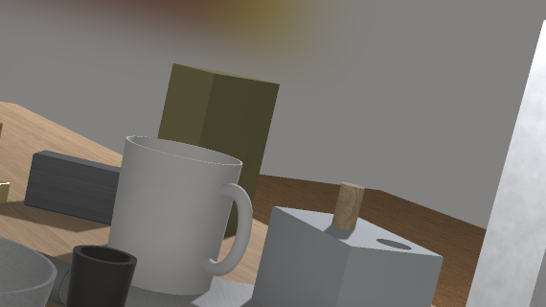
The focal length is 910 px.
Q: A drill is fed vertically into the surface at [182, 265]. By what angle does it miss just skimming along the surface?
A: 2°
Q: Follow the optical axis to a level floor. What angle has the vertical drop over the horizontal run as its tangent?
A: 6°
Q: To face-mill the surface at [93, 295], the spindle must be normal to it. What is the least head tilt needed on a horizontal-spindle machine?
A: 4°
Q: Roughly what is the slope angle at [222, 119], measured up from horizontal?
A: 90°
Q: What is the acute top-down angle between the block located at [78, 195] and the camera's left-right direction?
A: 2°
